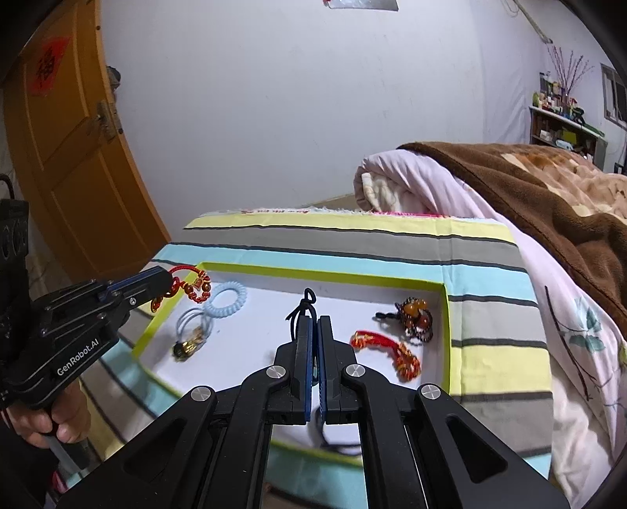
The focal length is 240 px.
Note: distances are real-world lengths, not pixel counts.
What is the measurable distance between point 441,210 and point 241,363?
424mm

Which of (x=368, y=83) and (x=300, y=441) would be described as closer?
(x=300, y=441)

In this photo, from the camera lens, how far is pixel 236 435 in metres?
0.05

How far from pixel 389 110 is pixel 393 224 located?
1.11 m

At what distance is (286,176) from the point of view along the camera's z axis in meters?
1.23

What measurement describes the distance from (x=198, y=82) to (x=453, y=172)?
115.9 cm

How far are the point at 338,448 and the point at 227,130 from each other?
4.167 ft

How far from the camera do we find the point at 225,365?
203mm

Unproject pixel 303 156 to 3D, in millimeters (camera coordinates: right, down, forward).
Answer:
(-44, -557, 1181)

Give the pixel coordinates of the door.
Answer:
(78,157)

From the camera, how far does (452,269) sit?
0.24m

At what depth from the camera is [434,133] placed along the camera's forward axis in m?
1.17

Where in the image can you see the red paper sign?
(49, 71)

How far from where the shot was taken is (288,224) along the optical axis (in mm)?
374

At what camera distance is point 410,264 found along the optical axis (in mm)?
259

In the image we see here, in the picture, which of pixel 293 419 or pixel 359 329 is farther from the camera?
pixel 359 329

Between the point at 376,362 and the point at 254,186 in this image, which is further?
the point at 254,186

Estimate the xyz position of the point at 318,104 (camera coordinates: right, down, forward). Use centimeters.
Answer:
(3.2, -78.7, 101.3)

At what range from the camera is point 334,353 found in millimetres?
91
